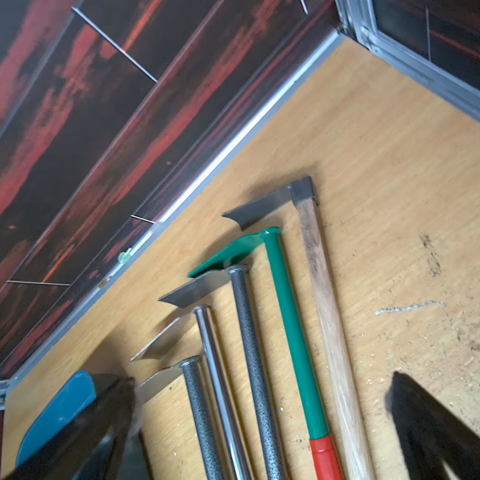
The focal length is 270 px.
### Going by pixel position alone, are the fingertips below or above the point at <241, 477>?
Above.

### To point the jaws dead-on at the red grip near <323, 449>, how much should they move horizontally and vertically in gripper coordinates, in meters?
Right 0.067 meters; down 0.207 meters.

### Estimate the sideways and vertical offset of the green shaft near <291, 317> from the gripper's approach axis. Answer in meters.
Right 0.042 meters; down 0.135 meters.

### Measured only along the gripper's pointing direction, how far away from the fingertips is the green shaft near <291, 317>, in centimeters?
18.6 centimeters.

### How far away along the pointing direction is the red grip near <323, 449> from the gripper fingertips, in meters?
0.090 meters.

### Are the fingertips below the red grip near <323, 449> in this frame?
No.

